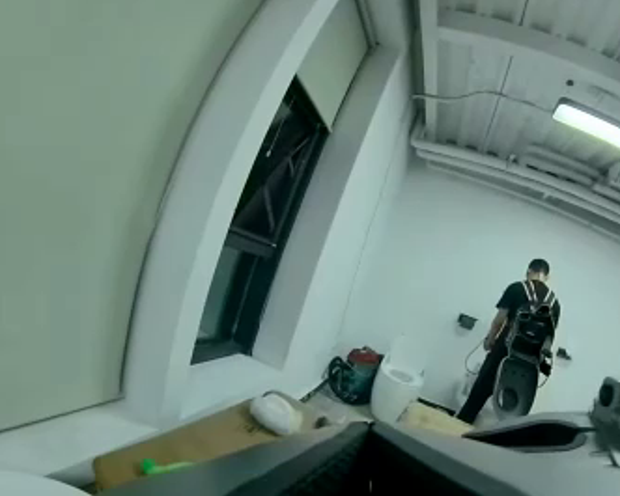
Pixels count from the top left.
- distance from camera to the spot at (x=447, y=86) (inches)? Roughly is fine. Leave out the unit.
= 83
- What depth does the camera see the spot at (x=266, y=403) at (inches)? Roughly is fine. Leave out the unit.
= 33
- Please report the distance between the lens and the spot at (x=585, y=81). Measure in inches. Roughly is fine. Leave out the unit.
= 43
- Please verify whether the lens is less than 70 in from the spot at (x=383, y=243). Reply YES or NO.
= NO
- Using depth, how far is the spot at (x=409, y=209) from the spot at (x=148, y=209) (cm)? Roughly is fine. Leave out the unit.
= 257
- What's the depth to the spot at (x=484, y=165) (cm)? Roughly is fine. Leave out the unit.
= 230
